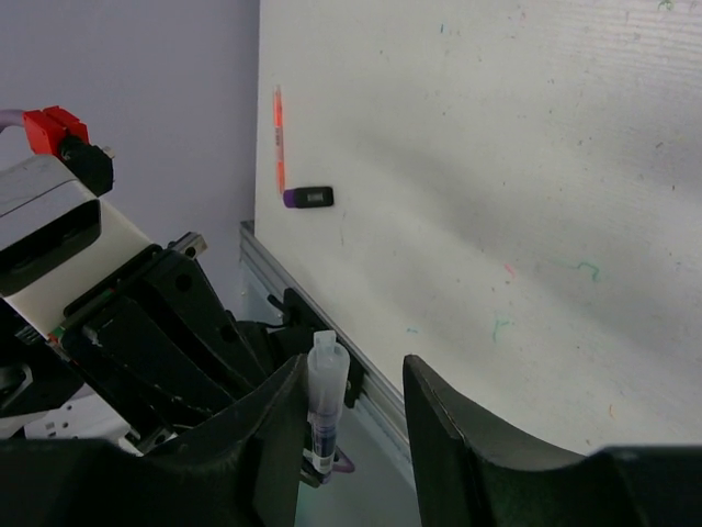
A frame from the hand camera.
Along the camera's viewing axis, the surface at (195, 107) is 63.8 cm out.
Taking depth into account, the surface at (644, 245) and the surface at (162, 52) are 61.4 cm apart.
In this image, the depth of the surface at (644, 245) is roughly 24.4 cm.
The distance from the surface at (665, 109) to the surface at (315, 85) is 37.4 cm.
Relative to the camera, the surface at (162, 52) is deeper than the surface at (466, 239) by 22.5 cm.
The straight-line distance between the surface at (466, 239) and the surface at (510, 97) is 11.2 cm.
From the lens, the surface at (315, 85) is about 50.2 cm away.
